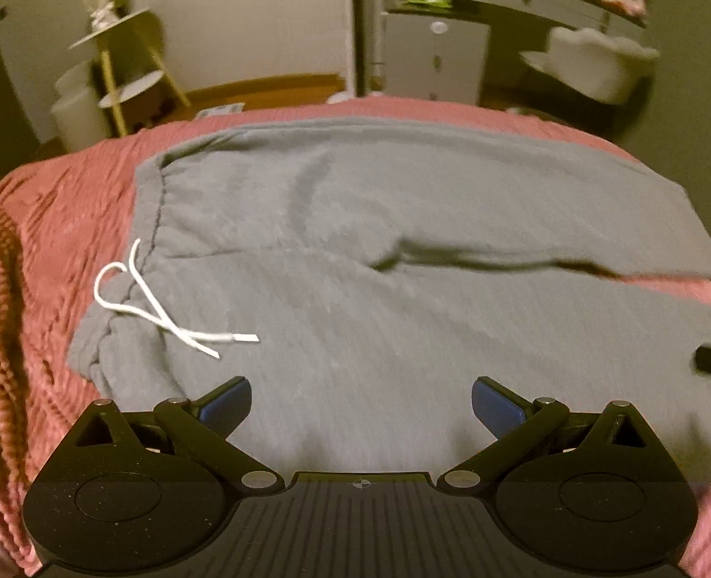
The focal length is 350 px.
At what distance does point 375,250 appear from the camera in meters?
0.303

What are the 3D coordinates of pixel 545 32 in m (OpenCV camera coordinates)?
(0.731, -1.014, 0.921)

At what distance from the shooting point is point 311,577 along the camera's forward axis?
0.122 feet

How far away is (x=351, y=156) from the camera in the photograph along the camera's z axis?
413mm

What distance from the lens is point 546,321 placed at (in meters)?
0.283

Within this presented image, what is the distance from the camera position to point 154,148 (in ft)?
1.501

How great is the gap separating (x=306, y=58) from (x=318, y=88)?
0.655 feet

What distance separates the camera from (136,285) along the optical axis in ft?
0.969

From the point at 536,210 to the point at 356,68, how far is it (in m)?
1.277

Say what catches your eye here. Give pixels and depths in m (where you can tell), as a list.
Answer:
- pink ribbed bedspread [60,211]
- white drawstring [162,316]: 0.275 m
- yellow-legged shelf stand [135,90]: 1.248 m

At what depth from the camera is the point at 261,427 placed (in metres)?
0.241

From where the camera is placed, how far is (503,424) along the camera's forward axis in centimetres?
10.5

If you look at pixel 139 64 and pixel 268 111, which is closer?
pixel 268 111

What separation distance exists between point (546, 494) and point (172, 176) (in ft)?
1.536

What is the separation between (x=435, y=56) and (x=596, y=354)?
1253 mm

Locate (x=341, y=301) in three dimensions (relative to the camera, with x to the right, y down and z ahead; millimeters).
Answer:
(-11, 10, 284)

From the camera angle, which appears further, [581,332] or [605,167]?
[605,167]

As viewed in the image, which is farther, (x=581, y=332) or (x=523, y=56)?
(x=523, y=56)
